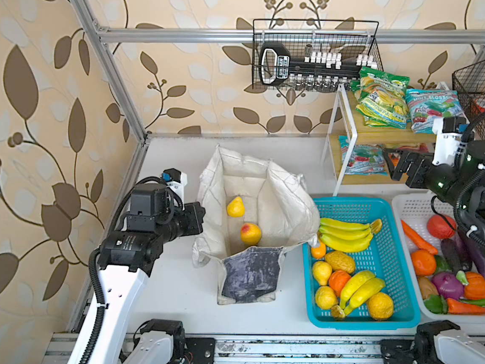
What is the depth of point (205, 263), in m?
0.753
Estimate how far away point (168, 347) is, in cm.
62.9
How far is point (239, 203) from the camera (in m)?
0.979
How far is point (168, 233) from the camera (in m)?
0.598
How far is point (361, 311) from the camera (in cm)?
82.3
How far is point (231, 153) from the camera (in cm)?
80.2
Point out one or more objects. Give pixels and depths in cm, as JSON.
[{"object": "cream Monet print tote bag", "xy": [282, 203], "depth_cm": 84.7}, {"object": "yellow red mango", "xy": [251, 234], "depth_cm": 90.6}, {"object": "orange persimmon", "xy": [338, 279], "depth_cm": 81.4}, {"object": "yellow banana bunch front", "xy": [361, 287], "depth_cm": 78.6}]
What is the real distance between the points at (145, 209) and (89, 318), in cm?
17.9
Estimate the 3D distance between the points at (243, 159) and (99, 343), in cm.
49.8
